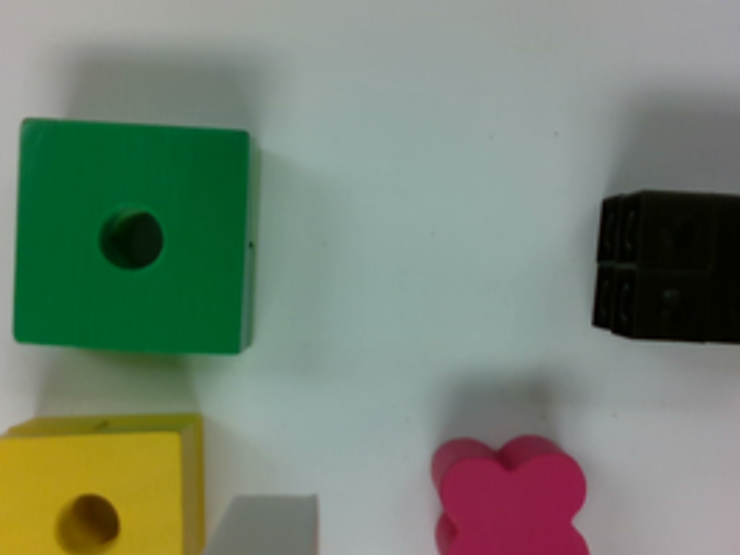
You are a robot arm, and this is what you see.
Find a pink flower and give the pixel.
(514, 517)

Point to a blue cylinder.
Not visible

